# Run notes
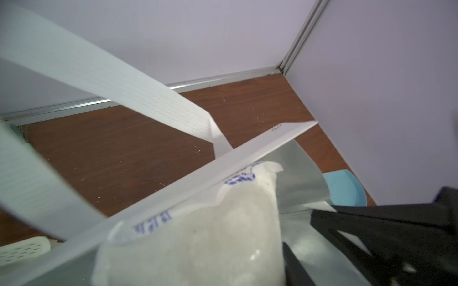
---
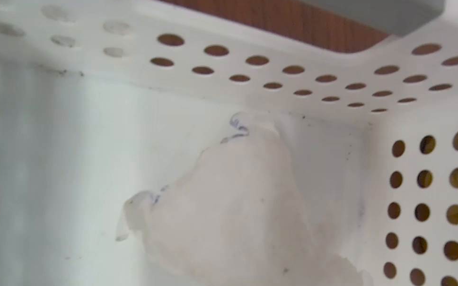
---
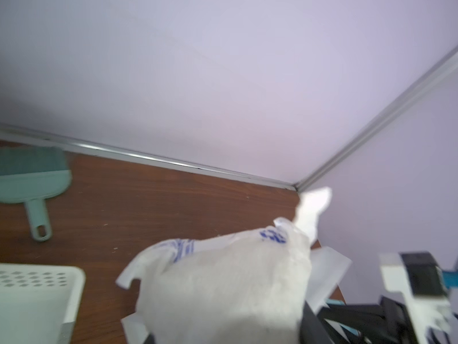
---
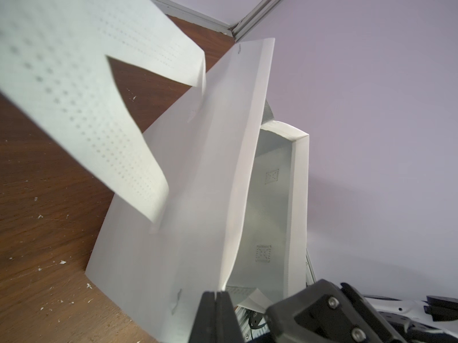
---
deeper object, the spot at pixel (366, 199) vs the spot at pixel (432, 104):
The spot at pixel (366, 199)
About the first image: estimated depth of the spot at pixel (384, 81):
0.414 m
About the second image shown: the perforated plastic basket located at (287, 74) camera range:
0.124 m
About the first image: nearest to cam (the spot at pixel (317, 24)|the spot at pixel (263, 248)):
The spot at pixel (263, 248)
